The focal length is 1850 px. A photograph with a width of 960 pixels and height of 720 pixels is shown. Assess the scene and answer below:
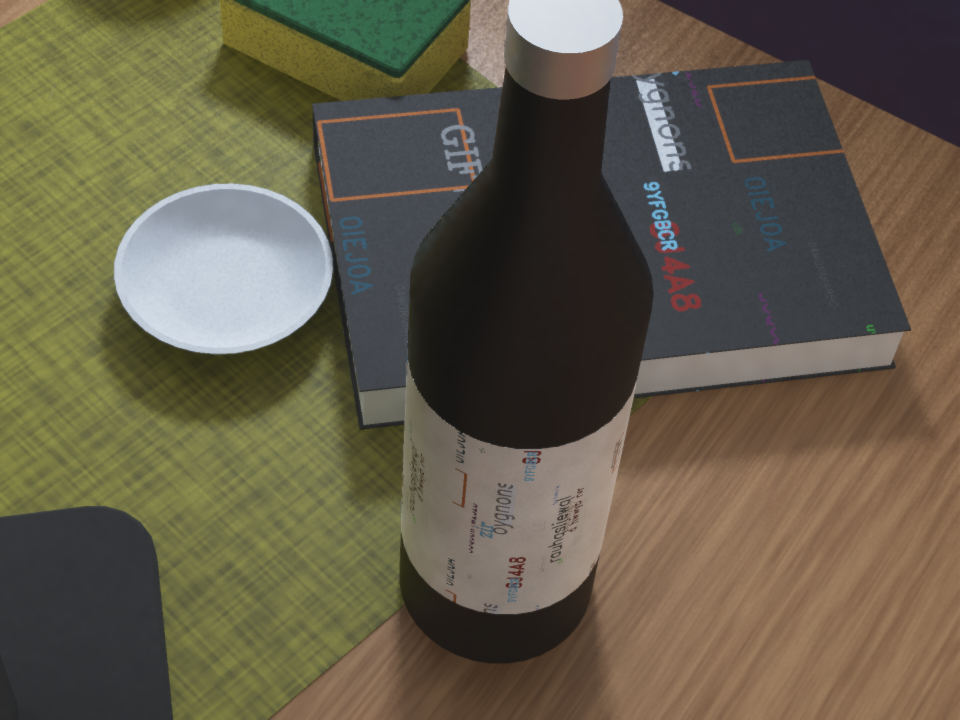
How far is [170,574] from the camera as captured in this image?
0.720 m

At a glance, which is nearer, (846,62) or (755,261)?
(755,261)

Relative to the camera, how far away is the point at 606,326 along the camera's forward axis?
0.553m

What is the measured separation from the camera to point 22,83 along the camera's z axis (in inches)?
34.12

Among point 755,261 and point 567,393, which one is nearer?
point 567,393

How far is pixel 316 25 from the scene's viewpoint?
2.771ft

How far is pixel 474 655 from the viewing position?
2.302 ft

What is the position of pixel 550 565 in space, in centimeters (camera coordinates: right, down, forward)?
(2.5, 7.2, 64.9)

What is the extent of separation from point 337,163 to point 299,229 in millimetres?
34

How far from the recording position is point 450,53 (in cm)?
87.6

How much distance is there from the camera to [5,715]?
24.98 inches

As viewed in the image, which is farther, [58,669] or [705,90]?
[705,90]

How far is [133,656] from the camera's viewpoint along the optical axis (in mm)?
688

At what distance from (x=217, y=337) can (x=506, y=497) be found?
0.218m

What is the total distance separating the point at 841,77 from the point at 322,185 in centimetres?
39.3

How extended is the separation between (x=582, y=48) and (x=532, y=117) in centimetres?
2.9

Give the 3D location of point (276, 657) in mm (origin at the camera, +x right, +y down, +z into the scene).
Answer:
(-77, 113, 702)
